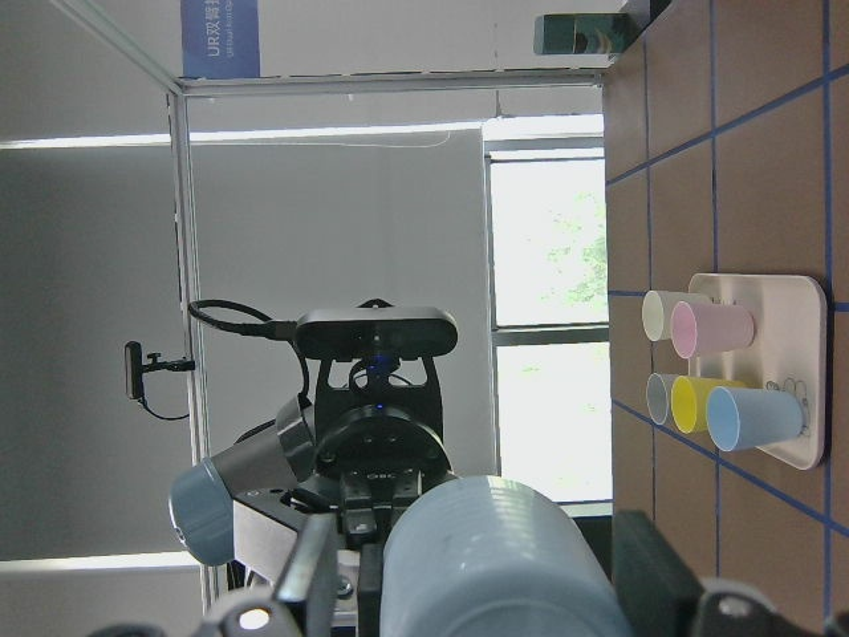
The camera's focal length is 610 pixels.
Q1. the cup at (747, 418), width
Answer in cm. No need to be exact. Spell it out.
A1. Six centimetres.

